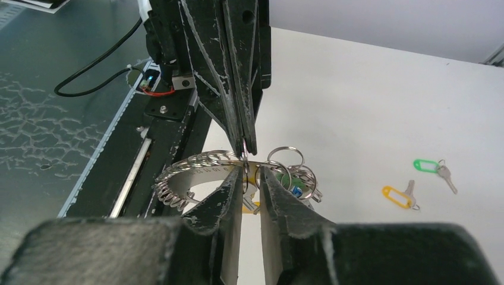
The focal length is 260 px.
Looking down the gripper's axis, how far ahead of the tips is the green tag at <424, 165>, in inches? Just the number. 6.8
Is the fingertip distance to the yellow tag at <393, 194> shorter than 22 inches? yes
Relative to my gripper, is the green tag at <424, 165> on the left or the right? right
